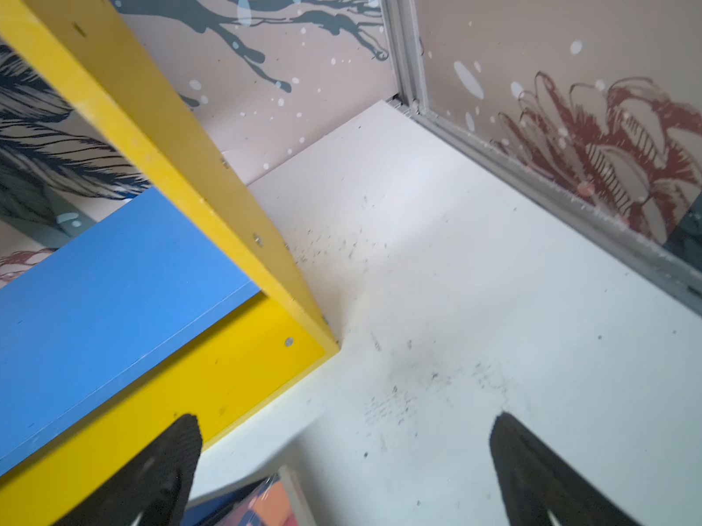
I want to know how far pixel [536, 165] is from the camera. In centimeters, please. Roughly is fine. It's about 39 cm away.
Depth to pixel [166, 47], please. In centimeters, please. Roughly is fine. 39 cm, roughly.
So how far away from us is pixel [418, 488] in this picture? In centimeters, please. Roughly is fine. Close to 23 cm.
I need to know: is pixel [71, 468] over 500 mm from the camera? No.
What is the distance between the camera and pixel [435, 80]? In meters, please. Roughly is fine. It's 0.48 m away.
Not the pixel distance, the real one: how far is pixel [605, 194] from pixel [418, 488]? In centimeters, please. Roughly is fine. About 33 cm, straight-line.
